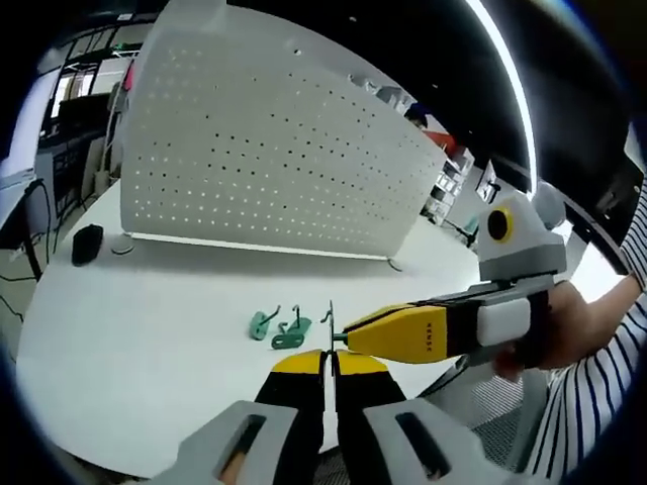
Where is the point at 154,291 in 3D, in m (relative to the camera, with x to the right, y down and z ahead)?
(-0.245, 0.060, 0.230)

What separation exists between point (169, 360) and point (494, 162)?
5080mm

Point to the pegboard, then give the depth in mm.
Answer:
(263, 152), 320 mm

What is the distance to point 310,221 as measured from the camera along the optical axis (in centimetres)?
44.6

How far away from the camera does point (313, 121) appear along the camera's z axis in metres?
0.322

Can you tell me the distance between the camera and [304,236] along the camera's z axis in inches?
18.25

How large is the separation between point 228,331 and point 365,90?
457 millimetres

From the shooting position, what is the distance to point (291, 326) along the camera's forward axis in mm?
292

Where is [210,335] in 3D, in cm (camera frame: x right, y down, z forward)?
(-14.4, 10.8, 22.5)

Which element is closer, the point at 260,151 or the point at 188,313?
the point at 188,313

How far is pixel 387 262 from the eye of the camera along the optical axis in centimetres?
63.0

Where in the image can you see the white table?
[131,333]

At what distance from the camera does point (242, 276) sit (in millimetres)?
343

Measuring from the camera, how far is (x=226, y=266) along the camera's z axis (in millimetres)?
348

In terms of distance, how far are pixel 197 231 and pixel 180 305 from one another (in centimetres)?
15.8

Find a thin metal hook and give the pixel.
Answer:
(332, 324)

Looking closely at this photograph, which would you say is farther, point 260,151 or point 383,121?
point 383,121

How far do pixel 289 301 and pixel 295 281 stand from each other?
57 millimetres

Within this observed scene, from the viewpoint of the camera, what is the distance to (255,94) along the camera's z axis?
25.5 cm
